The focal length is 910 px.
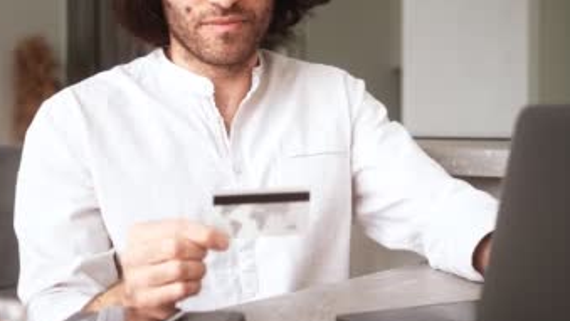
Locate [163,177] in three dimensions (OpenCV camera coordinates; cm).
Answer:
(-19, 3, 144)

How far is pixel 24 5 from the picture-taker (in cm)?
579

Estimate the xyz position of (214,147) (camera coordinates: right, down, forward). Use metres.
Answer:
(-0.11, -0.02, 1.48)

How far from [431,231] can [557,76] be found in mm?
2614

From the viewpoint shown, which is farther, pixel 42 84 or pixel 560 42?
pixel 42 84

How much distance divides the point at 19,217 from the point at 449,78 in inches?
105

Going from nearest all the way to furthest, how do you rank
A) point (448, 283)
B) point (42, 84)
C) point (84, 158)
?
point (448, 283) → point (84, 158) → point (42, 84)

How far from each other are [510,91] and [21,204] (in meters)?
2.62

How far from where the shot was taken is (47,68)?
5711 millimetres

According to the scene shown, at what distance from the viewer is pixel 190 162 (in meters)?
1.47

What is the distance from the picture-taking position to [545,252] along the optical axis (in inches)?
27.6

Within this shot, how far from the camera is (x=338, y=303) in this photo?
3.36ft

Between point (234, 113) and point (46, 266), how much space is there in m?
0.43

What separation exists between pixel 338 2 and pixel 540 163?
4928 millimetres

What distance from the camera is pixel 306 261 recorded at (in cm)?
151

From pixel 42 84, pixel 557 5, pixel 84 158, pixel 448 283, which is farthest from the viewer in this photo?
pixel 42 84

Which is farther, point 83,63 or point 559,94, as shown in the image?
point 83,63

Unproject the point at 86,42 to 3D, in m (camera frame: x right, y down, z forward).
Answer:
(-1.29, -0.77, 5.97)

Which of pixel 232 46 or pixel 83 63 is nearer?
pixel 232 46

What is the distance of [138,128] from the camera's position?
4.78 ft

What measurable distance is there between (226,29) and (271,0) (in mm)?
130

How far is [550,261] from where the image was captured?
71cm

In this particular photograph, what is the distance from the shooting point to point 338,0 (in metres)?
5.50
